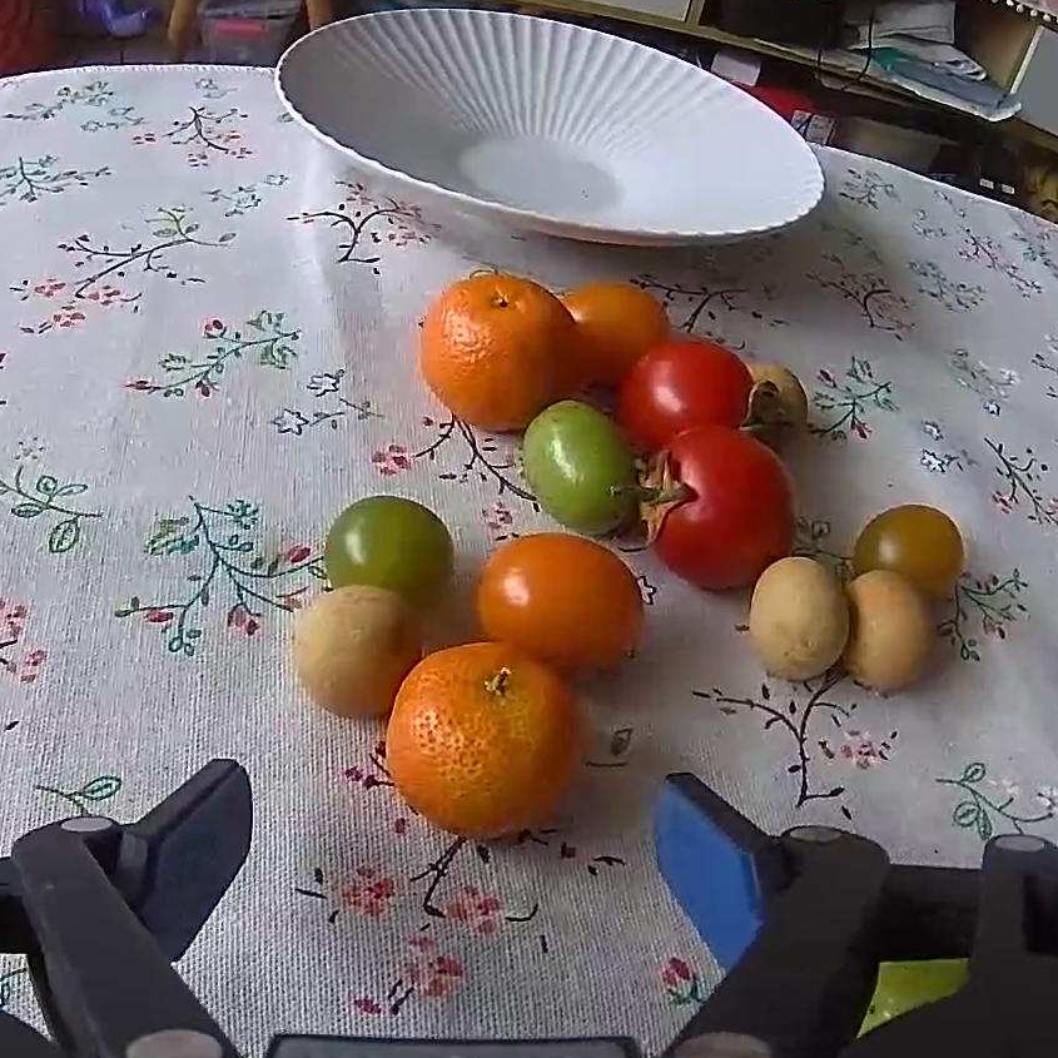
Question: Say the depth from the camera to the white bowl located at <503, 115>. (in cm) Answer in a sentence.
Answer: From the viewpoint of this photo, the white bowl located at <503, 115> is 36.3 centimeters away.

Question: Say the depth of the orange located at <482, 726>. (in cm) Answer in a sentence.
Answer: From the viewpoint of this photo, the orange located at <482, 726> is 15.8 centimeters away.

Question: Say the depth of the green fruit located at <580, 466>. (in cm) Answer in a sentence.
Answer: From the viewpoint of this photo, the green fruit located at <580, 466> is 21.6 centimeters away.

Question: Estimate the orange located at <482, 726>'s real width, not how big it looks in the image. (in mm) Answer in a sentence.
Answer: The span of the orange located at <482, 726> from edge to edge is 34 millimeters.

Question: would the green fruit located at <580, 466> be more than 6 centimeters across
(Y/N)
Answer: N

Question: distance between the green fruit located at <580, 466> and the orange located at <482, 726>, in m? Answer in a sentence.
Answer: The green fruit located at <580, 466> and the orange located at <482, 726> sit about 0.081 meters from each other.

